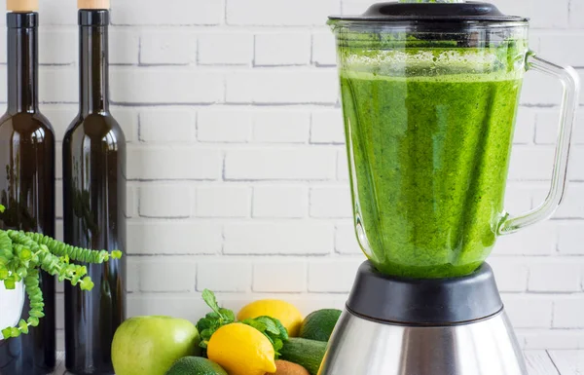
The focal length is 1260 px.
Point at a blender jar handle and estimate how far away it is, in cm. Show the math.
Location: (560, 148)
Edges: (536, 222), (567, 68)
Span in the image = √((567 − 536)² + (222 − 68)²) = 157 px
Physical span ≈ 11.9 cm
Depth = focal length × physical span / span in the image = 1260 × 11.9 / 157 = 95.5 cm
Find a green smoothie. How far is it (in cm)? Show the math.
Location: (428, 167)
Edges: (424, 276), (432, 75)
Span in the image = √((432 − 424)² + (276 − 75)²) = 201 px
Physical span ≈ 15.3 cm
Depth = focal length × physical span / span in the image = 1260 × 15.3 / 201 = 95.9 cm
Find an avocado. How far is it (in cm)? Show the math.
Location: (319, 324)
Edges: (299, 336), (341, 312)
Span in the image = √((341 − 299)² + (336 − 312)²) = 48 px
Physical span ≈ 4.8 cm
Depth = focal length × physical span / span in the image = 1260 × 4.8 / 48 = 126.0 cm
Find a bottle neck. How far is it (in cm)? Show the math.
Location: (93, 63)
Edges: (91, 11), (94, 112)
Span in the image = √((94 − 91)² + (112 − 11)²) = 101 px
Physical span ≈ 9.8 cm
Depth = focal length × physical span / span in the image = 1260 × 9.8 / 101 = 122.3 cm
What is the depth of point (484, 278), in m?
0.964
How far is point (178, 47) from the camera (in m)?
1.286
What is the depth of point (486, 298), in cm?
95.9
